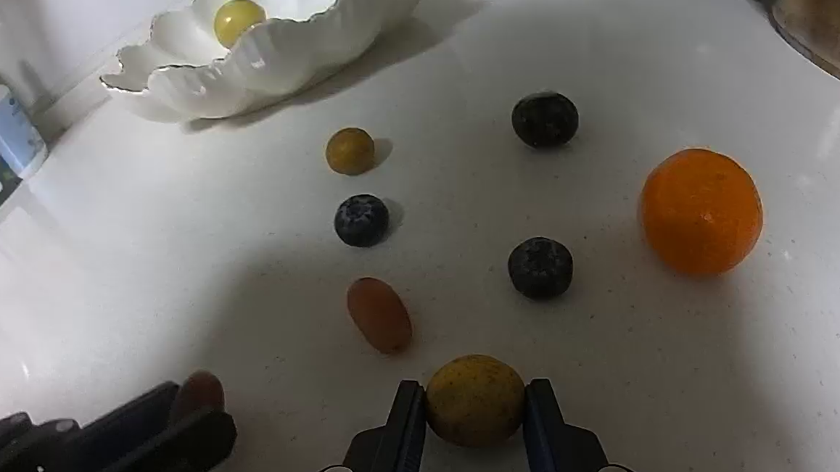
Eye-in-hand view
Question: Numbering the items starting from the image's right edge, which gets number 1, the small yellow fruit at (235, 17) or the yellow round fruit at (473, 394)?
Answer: The yellow round fruit.

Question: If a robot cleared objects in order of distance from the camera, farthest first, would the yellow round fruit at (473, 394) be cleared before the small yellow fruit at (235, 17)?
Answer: No.

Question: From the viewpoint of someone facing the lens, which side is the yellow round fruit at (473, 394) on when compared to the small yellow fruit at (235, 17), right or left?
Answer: Left.

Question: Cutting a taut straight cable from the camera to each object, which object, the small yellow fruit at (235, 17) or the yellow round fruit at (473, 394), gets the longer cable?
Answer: The small yellow fruit.

